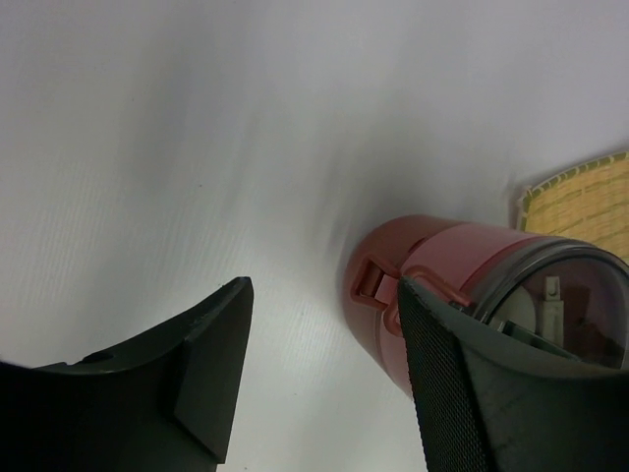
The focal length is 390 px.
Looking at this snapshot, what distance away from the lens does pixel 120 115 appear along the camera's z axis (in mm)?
284

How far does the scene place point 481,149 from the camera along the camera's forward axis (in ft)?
1.263

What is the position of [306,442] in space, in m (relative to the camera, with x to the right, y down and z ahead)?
(-0.013, 0.203, 0.377)

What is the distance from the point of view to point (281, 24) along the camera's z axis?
0.308 m

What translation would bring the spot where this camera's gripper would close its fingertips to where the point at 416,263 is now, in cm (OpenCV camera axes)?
(6.3, -0.2, 10.6)

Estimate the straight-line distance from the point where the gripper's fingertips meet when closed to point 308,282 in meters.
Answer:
0.203

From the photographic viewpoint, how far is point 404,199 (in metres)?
0.367

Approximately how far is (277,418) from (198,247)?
0.594ft

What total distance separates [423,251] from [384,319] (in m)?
0.078

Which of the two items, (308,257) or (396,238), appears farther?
(308,257)

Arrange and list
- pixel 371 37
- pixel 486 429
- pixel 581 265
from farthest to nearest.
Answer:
pixel 371 37
pixel 581 265
pixel 486 429

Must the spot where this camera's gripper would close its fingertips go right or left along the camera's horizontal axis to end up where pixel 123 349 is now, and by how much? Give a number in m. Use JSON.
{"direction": "left", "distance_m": 0.042}

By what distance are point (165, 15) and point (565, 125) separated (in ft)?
1.332

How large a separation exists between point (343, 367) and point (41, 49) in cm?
35.5

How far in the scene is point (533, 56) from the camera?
0.386m

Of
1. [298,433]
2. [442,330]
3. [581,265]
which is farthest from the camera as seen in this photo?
[298,433]

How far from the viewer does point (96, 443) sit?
56 millimetres

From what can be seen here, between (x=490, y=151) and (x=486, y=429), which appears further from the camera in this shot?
(x=490, y=151)

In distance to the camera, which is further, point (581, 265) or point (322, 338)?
point (322, 338)

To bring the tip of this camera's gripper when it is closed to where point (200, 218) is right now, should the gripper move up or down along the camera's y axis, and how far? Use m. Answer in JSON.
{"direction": "up", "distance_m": 0.034}

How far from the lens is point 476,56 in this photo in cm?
36.7

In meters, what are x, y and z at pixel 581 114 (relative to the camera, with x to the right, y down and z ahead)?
(0.288, -0.134, 0.417)

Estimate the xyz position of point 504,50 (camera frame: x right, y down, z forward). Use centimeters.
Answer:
(18.3, -18.4, 37.5)

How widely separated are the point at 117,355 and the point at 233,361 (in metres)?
0.049

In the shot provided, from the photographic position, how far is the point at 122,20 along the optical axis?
0.275 metres

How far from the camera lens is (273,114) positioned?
12.53 inches

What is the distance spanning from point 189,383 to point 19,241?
27.5 cm
